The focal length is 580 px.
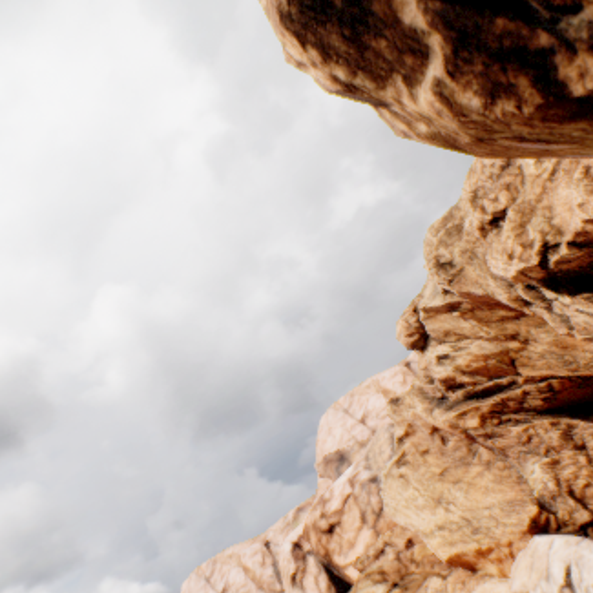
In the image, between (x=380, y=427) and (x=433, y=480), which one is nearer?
(x=433, y=480)

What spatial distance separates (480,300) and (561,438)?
1245cm

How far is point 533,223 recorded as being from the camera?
25647mm

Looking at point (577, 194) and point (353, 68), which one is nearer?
point (353, 68)

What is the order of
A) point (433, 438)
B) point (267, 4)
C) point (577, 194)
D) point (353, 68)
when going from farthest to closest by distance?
1. point (433, 438)
2. point (577, 194)
3. point (267, 4)
4. point (353, 68)

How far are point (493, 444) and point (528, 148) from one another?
42036mm

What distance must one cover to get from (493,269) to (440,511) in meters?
34.5

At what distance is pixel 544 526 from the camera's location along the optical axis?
156 feet

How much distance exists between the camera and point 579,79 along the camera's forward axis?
7.58 metres

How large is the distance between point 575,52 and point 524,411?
4011 centimetres

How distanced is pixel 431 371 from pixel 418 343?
245cm

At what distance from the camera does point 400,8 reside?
27.4 ft

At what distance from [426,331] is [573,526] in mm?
16974

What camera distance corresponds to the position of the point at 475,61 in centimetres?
802

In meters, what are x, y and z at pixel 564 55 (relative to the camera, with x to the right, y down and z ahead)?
(3.02, -2.82, 7.59)

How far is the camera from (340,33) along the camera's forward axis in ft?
29.4

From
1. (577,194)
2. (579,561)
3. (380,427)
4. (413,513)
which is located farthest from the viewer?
(380,427)

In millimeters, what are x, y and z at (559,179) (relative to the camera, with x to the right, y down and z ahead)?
(9266, -4276, 23741)

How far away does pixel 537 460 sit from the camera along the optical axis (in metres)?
45.3

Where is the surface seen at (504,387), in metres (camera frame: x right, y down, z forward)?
(13.84, 6.37, 44.24)

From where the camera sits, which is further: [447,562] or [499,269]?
[447,562]

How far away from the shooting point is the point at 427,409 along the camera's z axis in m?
51.6

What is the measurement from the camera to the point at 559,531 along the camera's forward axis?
1856 inches
